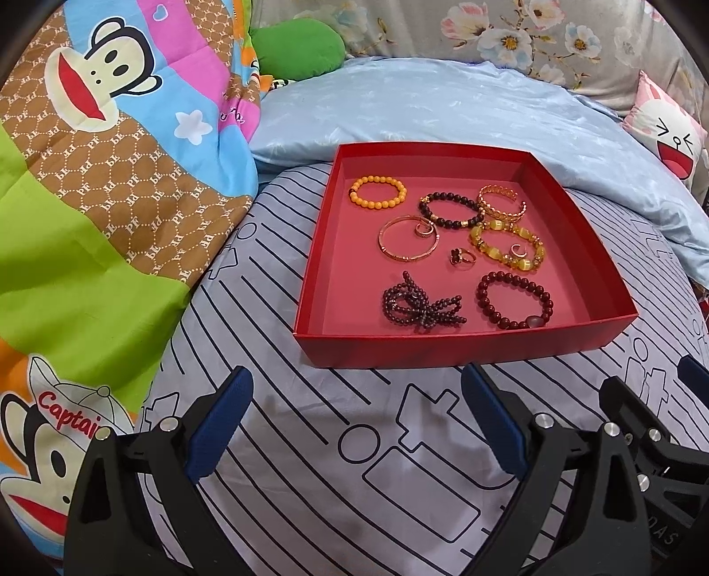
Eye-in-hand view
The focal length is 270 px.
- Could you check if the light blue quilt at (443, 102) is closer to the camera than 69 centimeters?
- yes
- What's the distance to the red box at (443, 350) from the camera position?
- 14.5 centimeters
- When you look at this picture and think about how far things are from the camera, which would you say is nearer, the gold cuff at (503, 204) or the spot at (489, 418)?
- the spot at (489, 418)
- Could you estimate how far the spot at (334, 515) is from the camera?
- 11.9 centimeters
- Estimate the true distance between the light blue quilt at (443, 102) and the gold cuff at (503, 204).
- 29.0 centimeters
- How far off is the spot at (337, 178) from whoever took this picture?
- 26.7 centimeters
